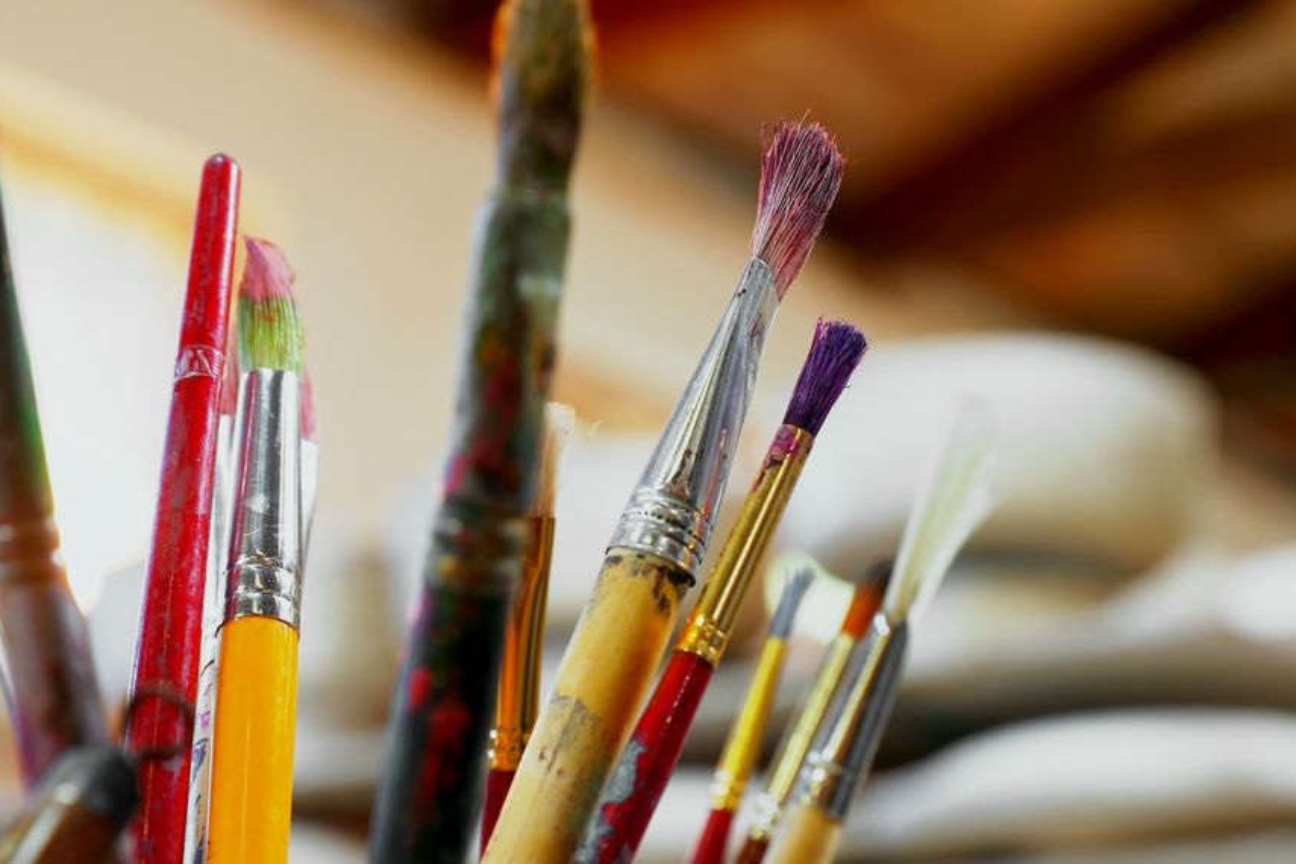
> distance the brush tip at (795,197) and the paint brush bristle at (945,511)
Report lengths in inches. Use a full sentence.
The Euclidean distance from the brush tip at (795,197) to the paint brush bristle at (945,511) measures 2.3in.
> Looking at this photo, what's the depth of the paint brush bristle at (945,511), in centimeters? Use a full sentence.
The estimated depth of the paint brush bristle at (945,511) from the camera is 40.1cm.
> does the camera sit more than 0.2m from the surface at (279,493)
Yes
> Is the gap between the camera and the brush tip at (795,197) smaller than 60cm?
Yes
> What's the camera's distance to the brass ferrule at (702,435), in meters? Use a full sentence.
The brass ferrule at (702,435) sits 0.351m from the camera.
